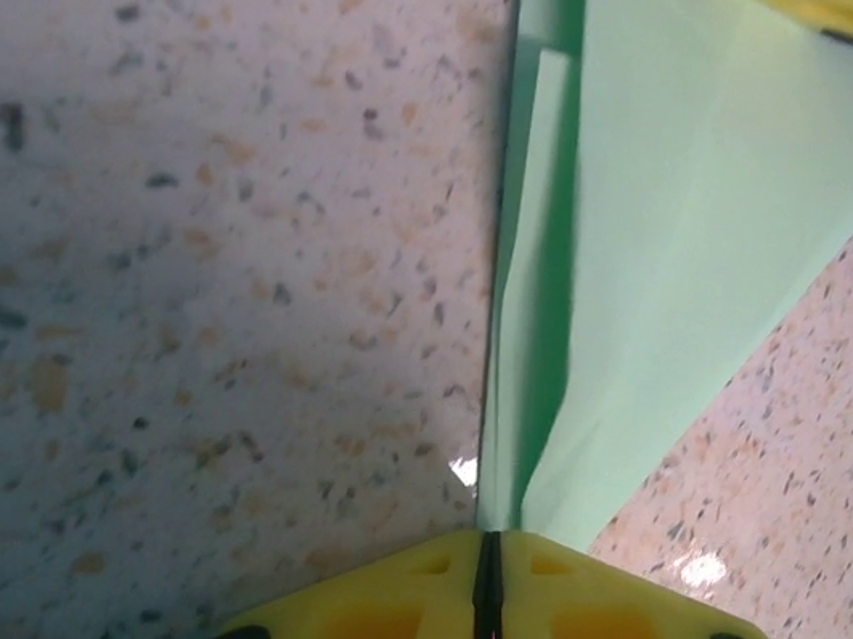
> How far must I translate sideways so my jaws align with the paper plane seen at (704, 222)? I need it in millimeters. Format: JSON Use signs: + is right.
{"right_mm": 37}
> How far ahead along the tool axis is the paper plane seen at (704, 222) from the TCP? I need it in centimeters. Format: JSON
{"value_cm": 4}
